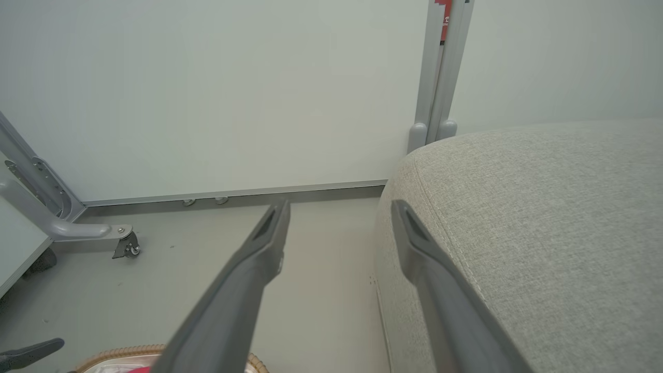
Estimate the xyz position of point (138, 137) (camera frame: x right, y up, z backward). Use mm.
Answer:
(-486, 169, -633)

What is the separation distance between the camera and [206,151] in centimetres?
65.9

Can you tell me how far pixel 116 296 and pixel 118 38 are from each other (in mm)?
582

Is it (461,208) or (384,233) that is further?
(384,233)

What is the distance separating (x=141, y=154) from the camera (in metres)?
0.666

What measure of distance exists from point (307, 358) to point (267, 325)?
111 millimetres

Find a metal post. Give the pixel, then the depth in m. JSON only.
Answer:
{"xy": [440, 77], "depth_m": 0.545}

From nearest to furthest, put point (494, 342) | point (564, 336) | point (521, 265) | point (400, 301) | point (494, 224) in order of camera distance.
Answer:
point (494, 342) < point (564, 336) < point (521, 265) < point (494, 224) < point (400, 301)

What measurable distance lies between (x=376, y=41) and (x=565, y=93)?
458 millimetres

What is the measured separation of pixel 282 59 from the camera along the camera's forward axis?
0.519 metres

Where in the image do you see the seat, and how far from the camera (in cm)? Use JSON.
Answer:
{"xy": [543, 233], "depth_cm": 19.0}

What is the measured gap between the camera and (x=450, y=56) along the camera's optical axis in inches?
20.34

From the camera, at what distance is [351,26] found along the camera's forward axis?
0.480m

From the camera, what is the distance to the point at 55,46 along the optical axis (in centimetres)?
49.0

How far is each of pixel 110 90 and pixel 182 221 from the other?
396 millimetres

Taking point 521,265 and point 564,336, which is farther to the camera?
point 521,265

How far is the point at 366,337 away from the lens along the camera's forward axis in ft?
1.639

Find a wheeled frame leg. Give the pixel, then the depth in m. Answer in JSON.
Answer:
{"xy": [104, 233], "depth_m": 0.672}

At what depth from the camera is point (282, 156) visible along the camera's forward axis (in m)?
0.669

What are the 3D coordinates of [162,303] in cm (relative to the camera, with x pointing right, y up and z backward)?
(-39.8, -23.3, -59.2)
